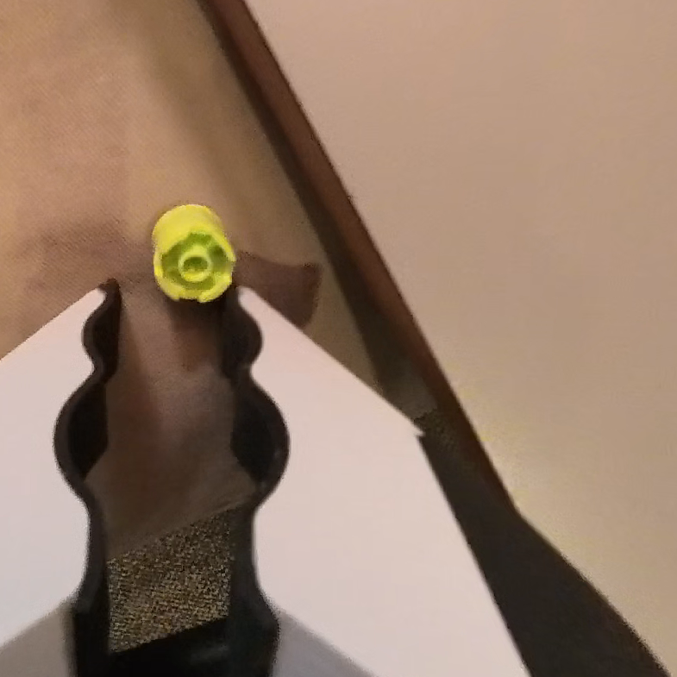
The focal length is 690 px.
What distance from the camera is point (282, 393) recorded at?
0.334 ft

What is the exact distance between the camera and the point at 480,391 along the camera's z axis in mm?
106

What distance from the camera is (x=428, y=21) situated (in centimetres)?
9.7

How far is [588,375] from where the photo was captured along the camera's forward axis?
0.108 m
